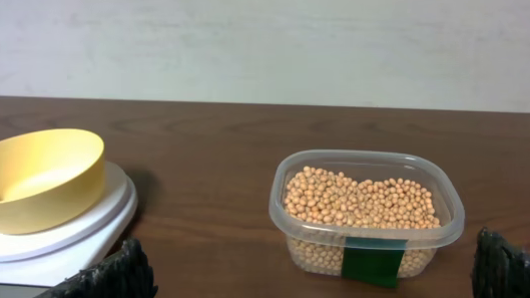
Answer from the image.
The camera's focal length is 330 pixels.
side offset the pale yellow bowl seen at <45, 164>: 27 centimetres left
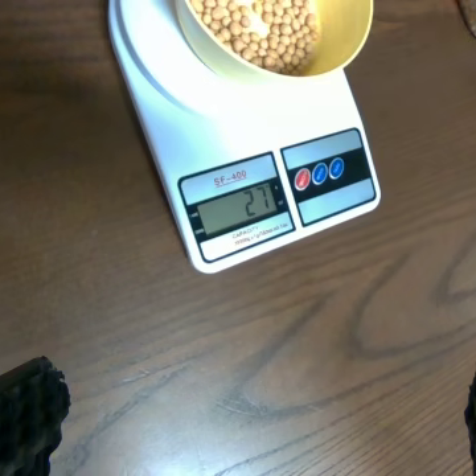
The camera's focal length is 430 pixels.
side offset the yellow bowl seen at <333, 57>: 4 centimetres right
